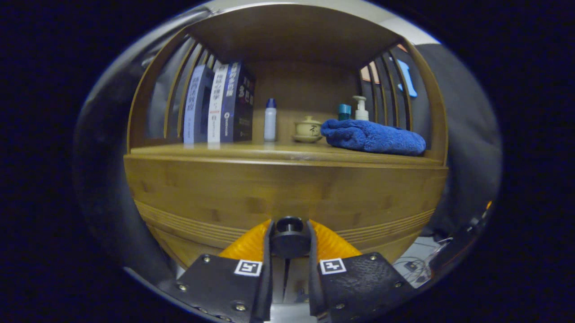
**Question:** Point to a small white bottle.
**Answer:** x=270, y=120

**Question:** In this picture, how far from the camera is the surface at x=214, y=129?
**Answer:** 31 cm.

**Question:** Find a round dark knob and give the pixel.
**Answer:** x=289, y=237

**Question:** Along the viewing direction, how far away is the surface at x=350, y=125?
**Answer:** 22 cm.

